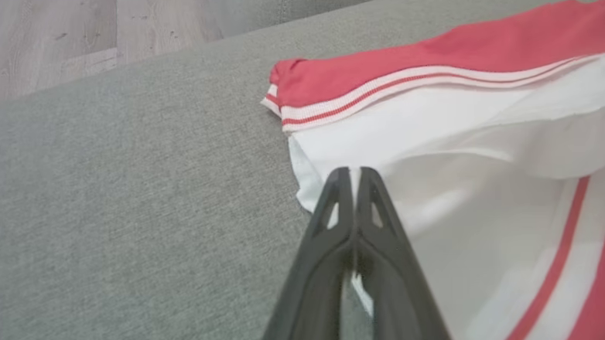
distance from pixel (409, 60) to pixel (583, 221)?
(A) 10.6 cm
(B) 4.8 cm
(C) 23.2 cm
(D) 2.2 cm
(A) 10.6 cm

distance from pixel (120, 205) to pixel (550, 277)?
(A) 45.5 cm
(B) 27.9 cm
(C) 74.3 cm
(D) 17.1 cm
(D) 17.1 cm

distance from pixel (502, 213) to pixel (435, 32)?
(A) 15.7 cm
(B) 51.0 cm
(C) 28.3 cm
(A) 15.7 cm

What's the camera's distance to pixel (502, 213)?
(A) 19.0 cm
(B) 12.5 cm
(B) 12.5 cm

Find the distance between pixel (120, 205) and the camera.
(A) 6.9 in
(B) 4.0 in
(A) 6.9 in

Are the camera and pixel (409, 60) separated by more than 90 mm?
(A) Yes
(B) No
(A) Yes

